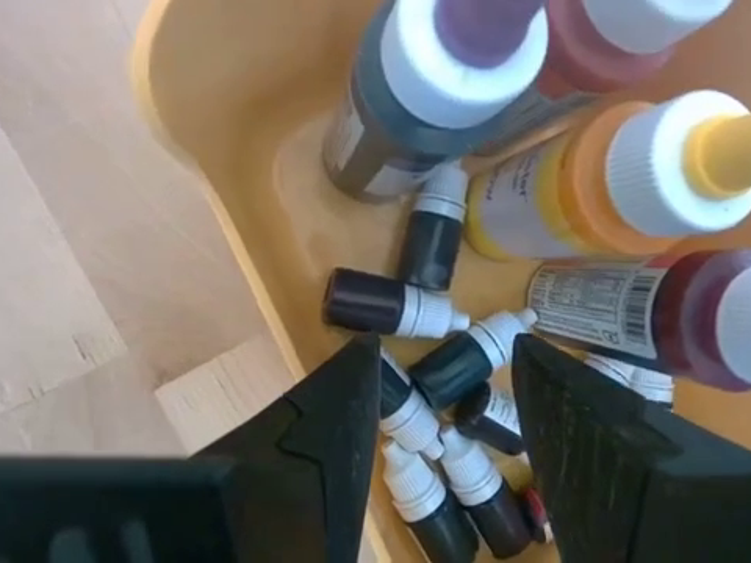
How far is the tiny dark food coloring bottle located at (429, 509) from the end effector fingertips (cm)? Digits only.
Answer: 8.2
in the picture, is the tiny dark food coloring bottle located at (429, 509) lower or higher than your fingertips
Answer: lower
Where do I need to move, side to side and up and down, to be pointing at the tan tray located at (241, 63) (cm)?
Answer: left 4.9, then up 6.2
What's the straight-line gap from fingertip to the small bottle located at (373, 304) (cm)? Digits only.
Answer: 6.0
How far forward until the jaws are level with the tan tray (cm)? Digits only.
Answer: 4.0
